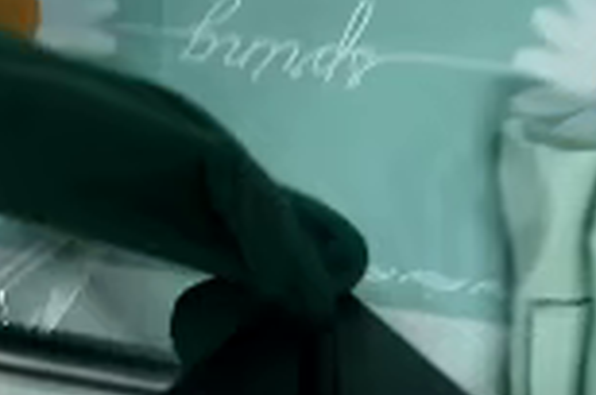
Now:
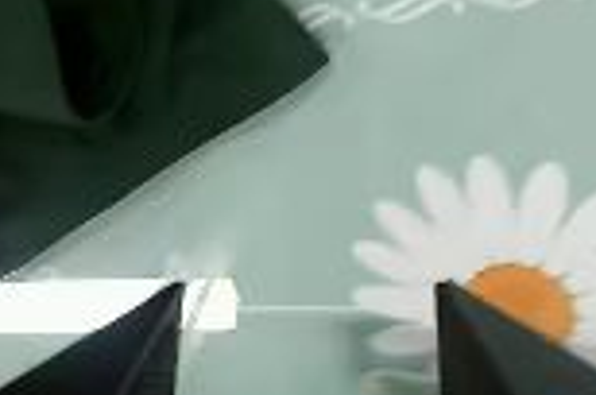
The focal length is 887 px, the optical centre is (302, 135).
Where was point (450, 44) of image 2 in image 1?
out of view
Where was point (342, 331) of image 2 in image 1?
[492, 88]
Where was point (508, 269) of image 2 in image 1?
out of view
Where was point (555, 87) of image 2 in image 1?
out of view
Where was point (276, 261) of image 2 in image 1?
[460, 15]
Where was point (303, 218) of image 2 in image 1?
out of view
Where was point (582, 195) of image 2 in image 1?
out of view
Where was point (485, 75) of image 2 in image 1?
out of view
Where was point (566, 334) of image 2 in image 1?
out of view
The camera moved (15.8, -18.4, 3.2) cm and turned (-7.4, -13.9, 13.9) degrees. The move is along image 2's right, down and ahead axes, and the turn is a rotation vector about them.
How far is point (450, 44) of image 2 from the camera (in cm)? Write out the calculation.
Same point in image 1: out of view, so can't triangulate
Estimated depth ≈ 28.2 cm
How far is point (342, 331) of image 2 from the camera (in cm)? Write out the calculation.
Same point in image 1: (492, 88)
Lens distortion: small
With the camera's turn undone = (492, 88) rotated by (7.4, 13.9, -13.9) degrees = (705, -114)
Disparity in y = -114 − 331 = -445 px
Pixels from centre = -114 − 135 = -249 px
Depth = (focal length × move down − pixels from centre × move ahead) ÷ disparity = (887 × (-18.4) − (-249) × 3.2) ÷ (-445) = (-16320.8 − (-796.8)) ÷ (-445) = -15524 ÷ (-445) = 34.9 cm
